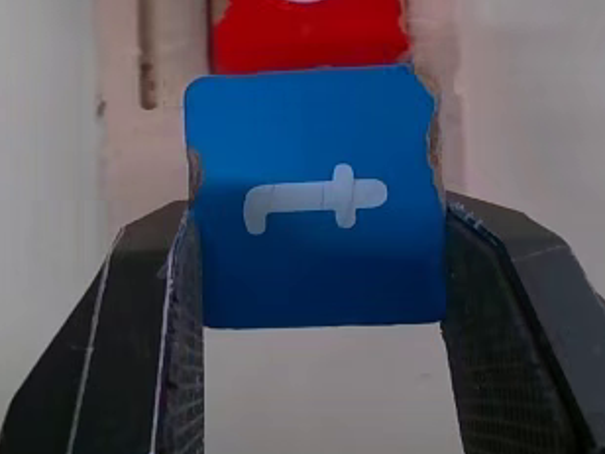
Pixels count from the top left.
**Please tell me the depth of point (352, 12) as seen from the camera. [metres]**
0.116m

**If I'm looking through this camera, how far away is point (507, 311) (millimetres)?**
73mm

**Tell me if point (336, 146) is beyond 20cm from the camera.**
Nope

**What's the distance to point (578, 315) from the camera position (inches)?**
2.8in

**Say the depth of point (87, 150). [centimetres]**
12.1cm

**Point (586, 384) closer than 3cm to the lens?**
Nope

